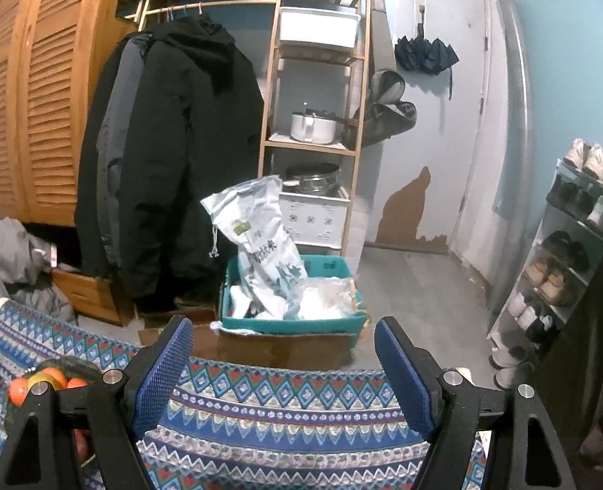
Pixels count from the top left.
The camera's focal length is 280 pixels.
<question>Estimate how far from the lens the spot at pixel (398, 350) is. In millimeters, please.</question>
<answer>Looks like 89 mm.</answer>
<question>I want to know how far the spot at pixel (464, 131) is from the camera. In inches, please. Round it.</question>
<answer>58 in, roughly.</answer>
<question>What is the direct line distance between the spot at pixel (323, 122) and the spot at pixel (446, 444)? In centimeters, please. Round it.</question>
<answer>About 86 cm apart.</answer>
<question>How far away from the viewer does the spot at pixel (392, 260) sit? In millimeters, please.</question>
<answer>Looks like 1704 mm.</answer>
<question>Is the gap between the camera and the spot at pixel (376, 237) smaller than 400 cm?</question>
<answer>Yep.</answer>
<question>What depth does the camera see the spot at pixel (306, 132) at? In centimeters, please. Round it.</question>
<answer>81 cm.</answer>
